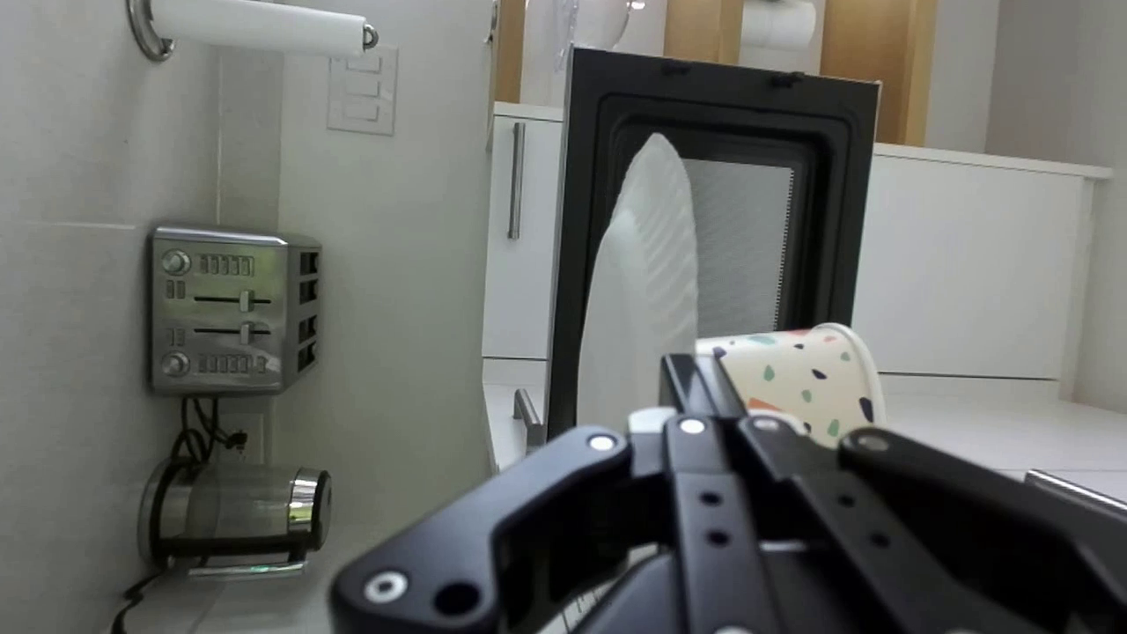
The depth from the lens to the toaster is 94.3 cm.
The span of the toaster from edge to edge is 24.9 cm.
